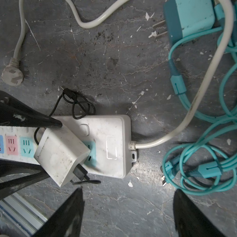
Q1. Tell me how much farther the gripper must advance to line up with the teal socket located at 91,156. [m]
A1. approx. 0.084m

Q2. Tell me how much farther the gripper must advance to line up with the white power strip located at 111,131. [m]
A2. approx. 0.086m

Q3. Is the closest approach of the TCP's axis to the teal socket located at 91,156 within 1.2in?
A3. nope

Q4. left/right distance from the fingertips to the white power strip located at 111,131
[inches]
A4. left 0.8in

